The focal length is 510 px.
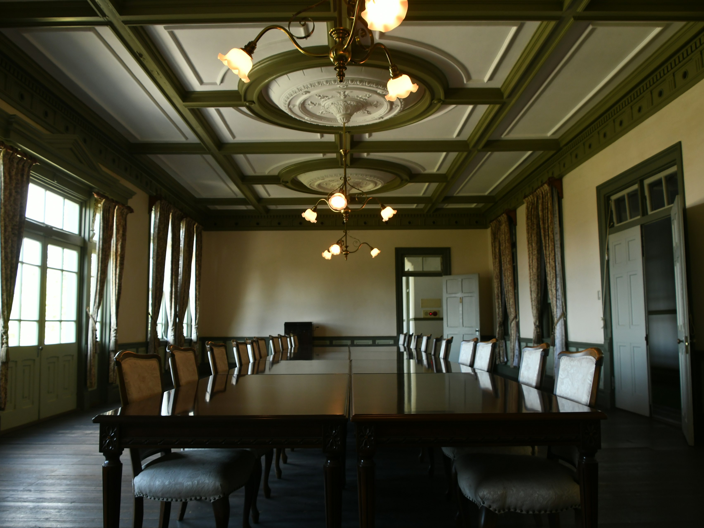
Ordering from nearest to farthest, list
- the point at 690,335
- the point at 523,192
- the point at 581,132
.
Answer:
the point at 690,335, the point at 581,132, the point at 523,192

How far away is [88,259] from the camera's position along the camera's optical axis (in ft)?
20.0

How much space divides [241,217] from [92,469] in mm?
7865

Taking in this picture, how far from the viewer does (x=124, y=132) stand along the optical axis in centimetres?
637

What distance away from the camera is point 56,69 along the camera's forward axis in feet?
15.4

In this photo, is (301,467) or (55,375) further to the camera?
(55,375)

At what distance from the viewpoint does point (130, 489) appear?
301cm

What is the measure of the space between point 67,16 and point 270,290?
7.45 metres

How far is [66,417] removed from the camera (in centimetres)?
543

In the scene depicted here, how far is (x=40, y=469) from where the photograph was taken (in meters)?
3.48

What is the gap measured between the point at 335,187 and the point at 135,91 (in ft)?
13.0

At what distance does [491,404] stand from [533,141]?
18.6ft

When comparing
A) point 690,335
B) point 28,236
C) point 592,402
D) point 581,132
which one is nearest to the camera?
point 592,402

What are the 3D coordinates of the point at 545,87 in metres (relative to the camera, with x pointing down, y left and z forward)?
(-1.79, -1.97, 5.25)

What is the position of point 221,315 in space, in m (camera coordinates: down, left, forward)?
(1.08, 2.76, 10.77)

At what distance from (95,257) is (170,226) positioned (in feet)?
7.76

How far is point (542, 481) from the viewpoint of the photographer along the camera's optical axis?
74.1 inches

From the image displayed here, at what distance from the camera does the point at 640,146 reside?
5.39 meters

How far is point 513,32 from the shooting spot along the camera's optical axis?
4.23 m

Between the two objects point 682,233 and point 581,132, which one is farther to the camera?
point 581,132

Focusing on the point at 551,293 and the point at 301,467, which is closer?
the point at 301,467

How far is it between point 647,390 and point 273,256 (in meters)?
7.48

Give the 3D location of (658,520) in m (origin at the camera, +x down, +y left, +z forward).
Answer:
(1.26, -1.51, 2.54)
